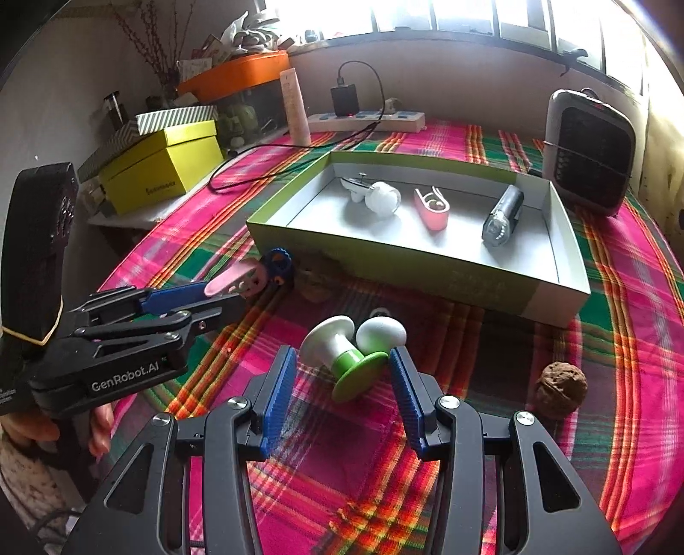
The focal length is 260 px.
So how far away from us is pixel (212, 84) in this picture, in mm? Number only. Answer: 404
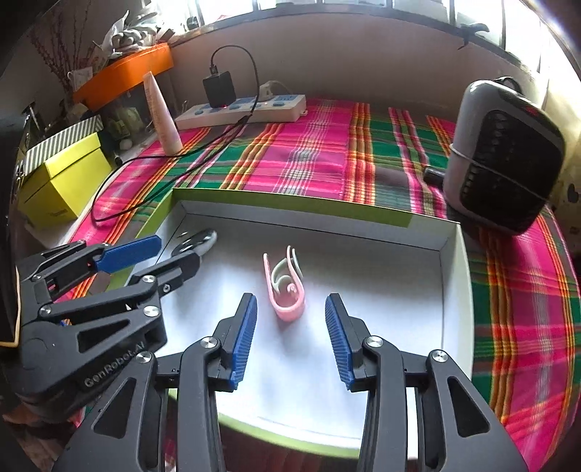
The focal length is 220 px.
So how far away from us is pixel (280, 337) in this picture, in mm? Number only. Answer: 132
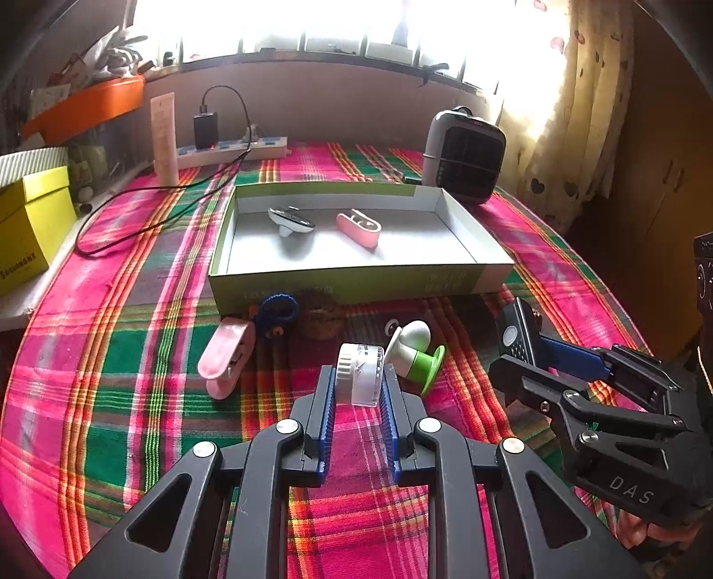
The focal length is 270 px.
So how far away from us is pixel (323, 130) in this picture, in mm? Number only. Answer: 538
